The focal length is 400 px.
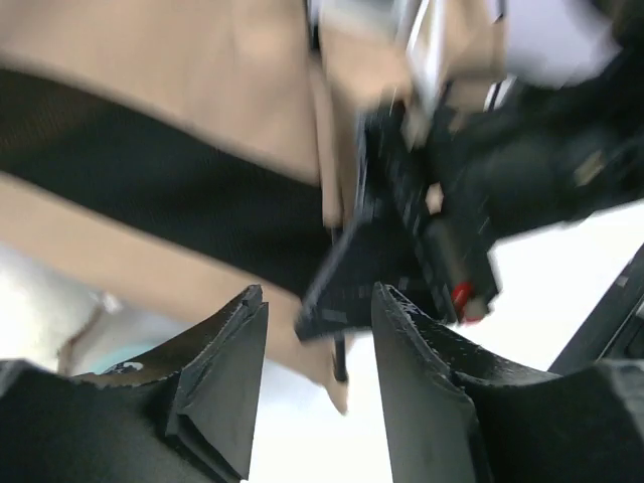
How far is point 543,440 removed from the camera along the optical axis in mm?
42

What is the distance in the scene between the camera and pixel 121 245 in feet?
0.875

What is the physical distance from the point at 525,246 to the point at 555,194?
425 millimetres

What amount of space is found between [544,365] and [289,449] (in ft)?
0.989

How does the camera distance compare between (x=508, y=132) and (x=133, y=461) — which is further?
(x=508, y=132)

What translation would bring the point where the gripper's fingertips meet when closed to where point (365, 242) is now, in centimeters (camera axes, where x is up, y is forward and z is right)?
(2.0, 3.1, 2.0)

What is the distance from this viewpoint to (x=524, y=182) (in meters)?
0.146

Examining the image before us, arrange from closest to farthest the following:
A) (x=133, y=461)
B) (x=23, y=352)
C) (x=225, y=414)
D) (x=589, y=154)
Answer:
(x=133, y=461) → (x=225, y=414) → (x=589, y=154) → (x=23, y=352)

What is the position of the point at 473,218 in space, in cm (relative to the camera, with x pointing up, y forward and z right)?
(1.1, 14.7, 5.5)

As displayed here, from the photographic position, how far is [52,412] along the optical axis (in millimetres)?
37

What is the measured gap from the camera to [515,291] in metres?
0.495

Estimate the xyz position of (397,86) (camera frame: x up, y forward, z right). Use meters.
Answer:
(0.062, 0.152, 0.028)

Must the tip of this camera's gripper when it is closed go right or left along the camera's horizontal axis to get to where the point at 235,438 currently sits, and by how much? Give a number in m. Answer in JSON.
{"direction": "left", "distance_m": 0.021}

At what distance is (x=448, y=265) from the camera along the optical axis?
158mm

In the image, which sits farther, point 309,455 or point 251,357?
point 309,455

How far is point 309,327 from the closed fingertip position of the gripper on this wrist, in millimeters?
65

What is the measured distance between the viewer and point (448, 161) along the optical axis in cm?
14.2

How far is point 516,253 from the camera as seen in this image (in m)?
0.523

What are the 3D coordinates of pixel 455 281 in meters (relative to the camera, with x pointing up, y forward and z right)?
(-0.014, 0.160, 0.053)

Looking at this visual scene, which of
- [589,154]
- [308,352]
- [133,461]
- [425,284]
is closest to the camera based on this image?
[133,461]

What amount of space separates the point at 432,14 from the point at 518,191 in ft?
0.237

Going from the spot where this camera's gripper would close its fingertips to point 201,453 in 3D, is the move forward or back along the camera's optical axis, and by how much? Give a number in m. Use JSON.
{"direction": "back", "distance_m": 0.078}

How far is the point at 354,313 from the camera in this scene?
7.82 inches

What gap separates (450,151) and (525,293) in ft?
1.376

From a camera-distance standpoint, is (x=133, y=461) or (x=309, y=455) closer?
(x=133, y=461)

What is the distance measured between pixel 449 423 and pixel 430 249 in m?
0.106
